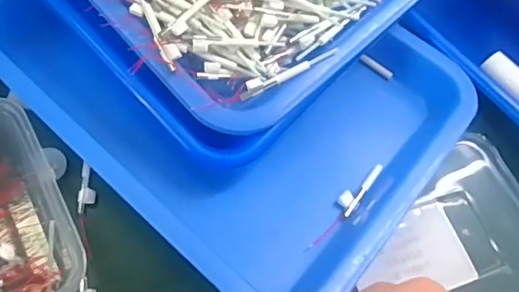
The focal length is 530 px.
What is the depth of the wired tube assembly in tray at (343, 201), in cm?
30.6
